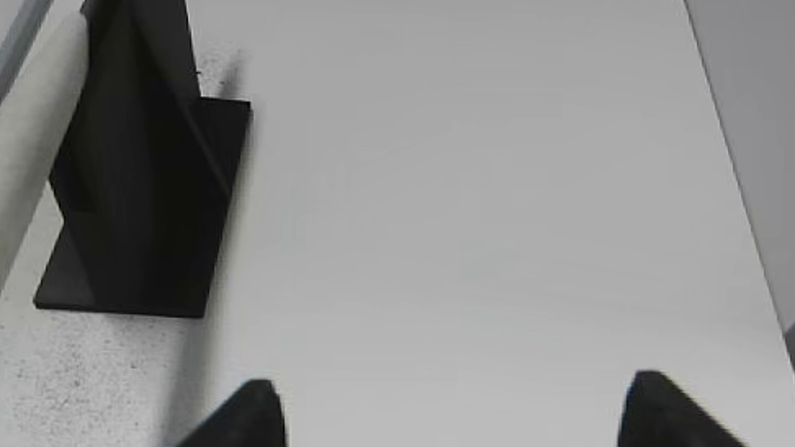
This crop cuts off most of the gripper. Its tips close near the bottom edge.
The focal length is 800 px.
In this image, how far are the gripper's fingertips from the black stand at 144,171?
[A] 312 millimetres
[B] 588 millimetres
-> [A] 312 millimetres
